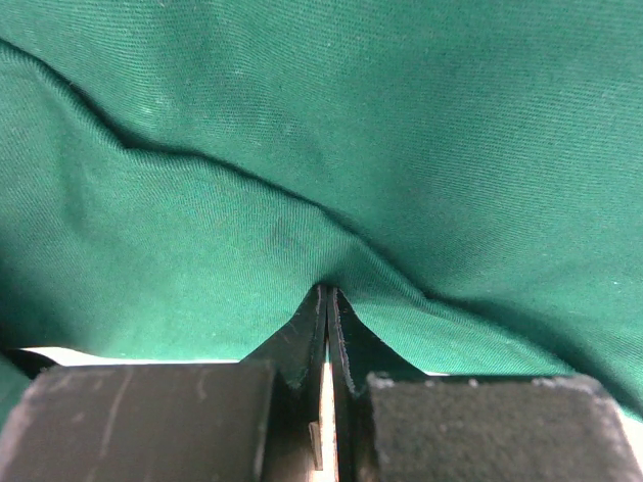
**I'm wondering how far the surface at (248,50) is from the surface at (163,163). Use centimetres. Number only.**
4.0

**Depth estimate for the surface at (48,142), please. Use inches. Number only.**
4.2

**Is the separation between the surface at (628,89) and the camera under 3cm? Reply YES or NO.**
NO.

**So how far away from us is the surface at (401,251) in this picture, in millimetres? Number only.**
113

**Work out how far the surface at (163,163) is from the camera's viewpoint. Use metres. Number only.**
0.101

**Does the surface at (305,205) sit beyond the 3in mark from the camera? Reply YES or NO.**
YES.

